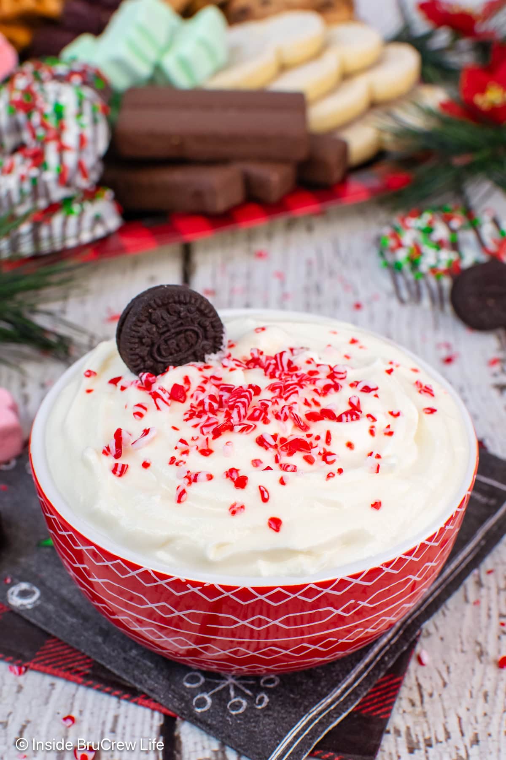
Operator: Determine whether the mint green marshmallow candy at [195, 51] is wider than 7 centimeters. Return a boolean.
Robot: False
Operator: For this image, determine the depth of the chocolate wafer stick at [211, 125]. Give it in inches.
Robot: 23.1 inches.
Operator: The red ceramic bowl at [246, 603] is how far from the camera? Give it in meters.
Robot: 0.341 meters.
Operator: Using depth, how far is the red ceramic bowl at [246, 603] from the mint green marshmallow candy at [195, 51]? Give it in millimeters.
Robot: 374 millimeters.
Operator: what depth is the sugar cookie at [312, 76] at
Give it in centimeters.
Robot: 64.8 centimeters.
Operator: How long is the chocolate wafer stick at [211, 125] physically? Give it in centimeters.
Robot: 9.5 centimeters.
